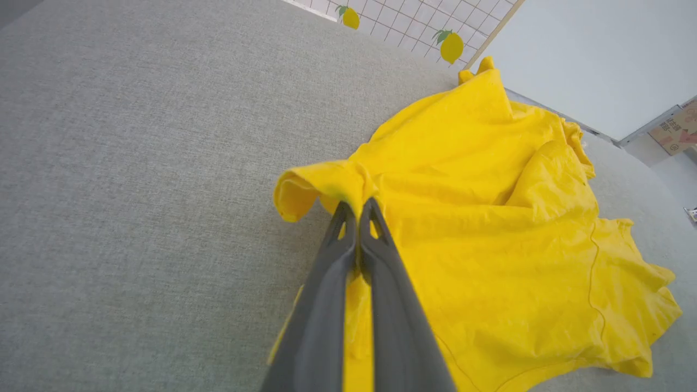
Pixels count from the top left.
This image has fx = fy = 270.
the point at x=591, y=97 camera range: 1.160 m
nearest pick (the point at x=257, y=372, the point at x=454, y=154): the point at x=257, y=372
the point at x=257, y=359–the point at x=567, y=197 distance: 0.305 m
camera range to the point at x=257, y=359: 0.138 m
